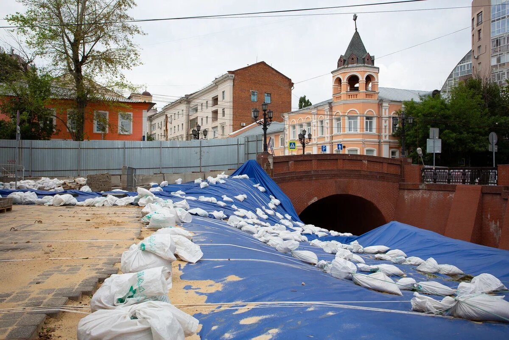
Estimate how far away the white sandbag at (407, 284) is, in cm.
674.6
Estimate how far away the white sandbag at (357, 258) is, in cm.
868.8
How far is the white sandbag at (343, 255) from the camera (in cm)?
882.0
